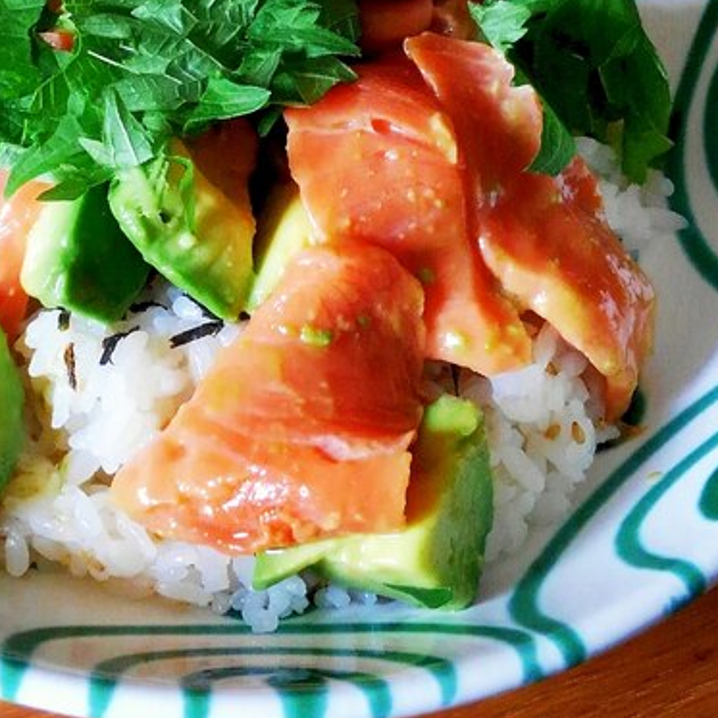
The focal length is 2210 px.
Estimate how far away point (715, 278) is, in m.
0.36
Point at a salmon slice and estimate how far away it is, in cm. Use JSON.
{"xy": [541, 216], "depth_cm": 34.3}
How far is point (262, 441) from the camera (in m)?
0.31
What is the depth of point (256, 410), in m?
0.31
